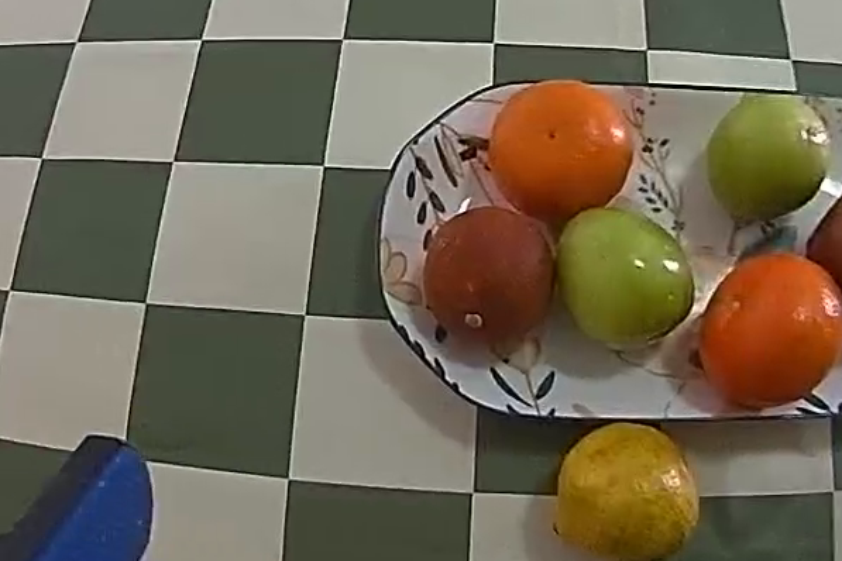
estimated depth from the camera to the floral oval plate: 0.355 m
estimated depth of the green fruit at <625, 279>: 0.328 m
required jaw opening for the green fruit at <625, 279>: 0.052 m
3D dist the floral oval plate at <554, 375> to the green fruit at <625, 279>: 0.057 m
